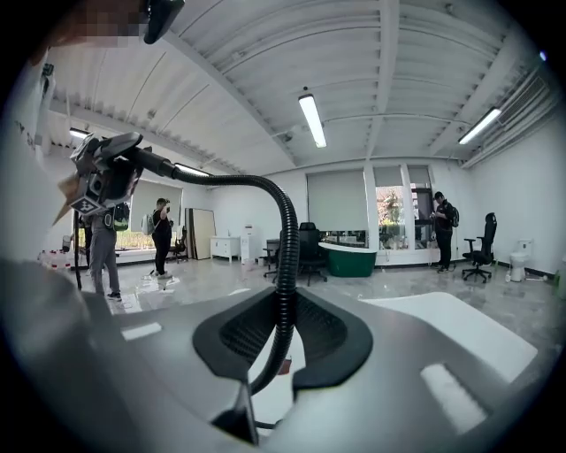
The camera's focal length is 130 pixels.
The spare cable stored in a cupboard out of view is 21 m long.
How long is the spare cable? 21 m
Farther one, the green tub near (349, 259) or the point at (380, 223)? the point at (380, 223)
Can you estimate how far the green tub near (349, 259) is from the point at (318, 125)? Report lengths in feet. 7.8 ft
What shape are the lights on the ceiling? Long and straight, like bars
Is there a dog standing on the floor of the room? No, there isn't.
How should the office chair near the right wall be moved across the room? Roll it gently on its casters.
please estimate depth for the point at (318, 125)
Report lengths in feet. 5.5 ft
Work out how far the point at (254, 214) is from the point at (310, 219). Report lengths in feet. 5.7 ft
